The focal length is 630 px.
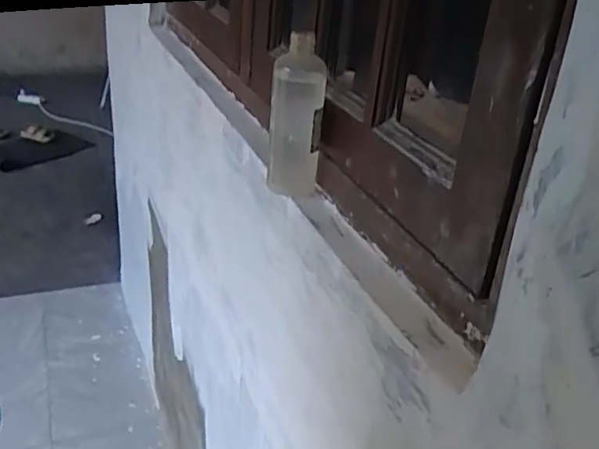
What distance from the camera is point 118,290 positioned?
7.509 ft

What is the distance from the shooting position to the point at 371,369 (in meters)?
0.480

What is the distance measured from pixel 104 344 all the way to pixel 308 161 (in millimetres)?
1682

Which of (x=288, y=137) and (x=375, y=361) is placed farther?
(x=288, y=137)

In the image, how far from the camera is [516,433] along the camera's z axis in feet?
1.096

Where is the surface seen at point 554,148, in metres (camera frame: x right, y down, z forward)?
(0.120, -0.036, 0.294)

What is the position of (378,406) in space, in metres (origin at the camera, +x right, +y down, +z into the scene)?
(0.061, 0.140, 0.484)

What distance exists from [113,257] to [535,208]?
2.267 m

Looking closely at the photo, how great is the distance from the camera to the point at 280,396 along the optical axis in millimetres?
734

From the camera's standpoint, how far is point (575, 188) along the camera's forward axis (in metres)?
0.285

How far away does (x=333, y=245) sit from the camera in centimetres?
53.8

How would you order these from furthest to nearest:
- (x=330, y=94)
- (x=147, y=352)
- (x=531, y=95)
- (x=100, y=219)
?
(x=100, y=219) > (x=147, y=352) > (x=330, y=94) > (x=531, y=95)

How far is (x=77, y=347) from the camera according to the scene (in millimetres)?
2082

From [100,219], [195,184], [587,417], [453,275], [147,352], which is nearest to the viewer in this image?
[587,417]

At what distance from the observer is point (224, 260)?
87.8cm

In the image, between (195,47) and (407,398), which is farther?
(195,47)

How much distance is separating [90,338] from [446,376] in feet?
6.191

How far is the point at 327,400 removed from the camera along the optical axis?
58.8cm

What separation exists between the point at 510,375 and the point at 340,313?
0.689 ft

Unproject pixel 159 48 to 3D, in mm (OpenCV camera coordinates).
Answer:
(-245, -310, 1101)

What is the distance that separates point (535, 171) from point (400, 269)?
19.0 centimetres

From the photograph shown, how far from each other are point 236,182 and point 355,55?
0.911ft

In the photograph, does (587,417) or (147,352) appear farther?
(147,352)
